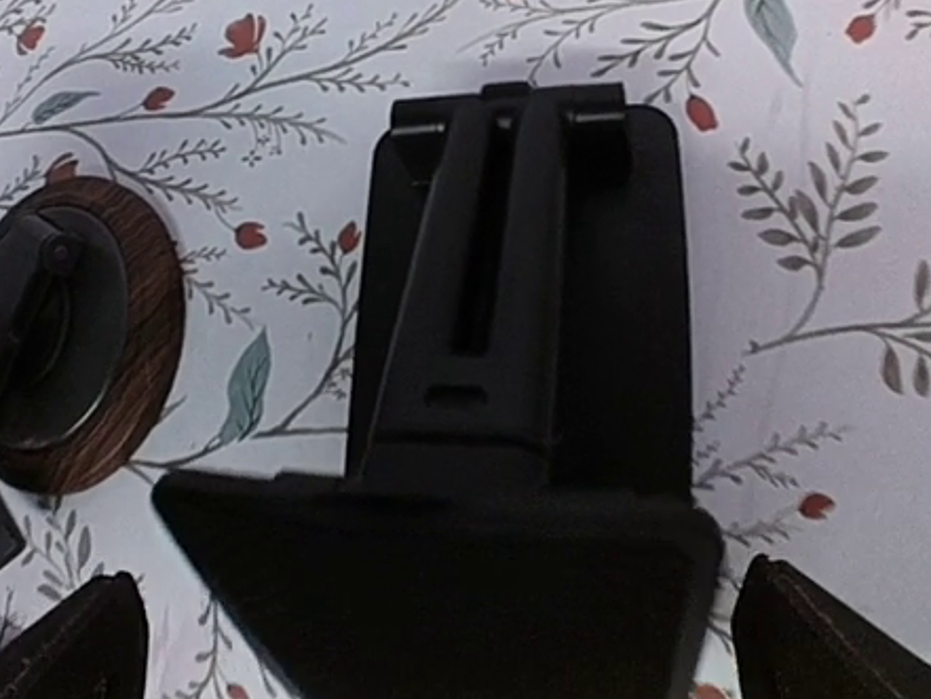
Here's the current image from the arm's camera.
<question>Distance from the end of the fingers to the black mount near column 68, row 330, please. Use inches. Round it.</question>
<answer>5 inches</answer>
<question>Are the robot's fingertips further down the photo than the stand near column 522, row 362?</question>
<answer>Yes</answer>
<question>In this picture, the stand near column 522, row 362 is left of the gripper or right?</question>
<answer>Right</answer>
